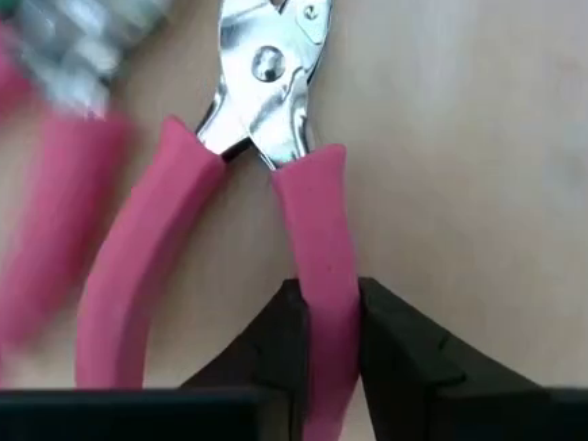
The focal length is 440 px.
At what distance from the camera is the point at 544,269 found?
0.107 meters

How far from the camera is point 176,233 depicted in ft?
0.302

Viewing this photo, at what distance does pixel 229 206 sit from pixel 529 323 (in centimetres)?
7.7

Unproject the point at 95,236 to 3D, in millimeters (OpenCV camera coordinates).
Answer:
(-46, 4, 101)

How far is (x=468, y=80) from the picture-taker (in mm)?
106

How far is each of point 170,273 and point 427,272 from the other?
0.204 ft

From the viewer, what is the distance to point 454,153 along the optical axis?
0.107 m

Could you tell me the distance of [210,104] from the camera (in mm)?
100

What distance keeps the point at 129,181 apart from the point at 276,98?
0.040 m

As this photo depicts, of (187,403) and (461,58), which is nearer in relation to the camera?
(187,403)

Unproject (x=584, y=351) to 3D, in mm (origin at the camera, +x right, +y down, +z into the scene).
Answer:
(69, 31, 104)

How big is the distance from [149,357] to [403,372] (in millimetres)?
64

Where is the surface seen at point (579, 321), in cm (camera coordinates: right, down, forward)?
(6.8, 2.4, 10.5)

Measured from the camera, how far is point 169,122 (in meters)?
0.090

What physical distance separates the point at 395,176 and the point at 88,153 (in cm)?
7.1

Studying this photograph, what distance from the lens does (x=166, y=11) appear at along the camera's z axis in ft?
0.319

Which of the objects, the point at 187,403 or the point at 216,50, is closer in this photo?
the point at 187,403

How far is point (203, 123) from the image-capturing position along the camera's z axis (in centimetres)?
9.2

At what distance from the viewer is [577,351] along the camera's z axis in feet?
0.343

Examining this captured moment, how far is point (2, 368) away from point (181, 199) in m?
0.063
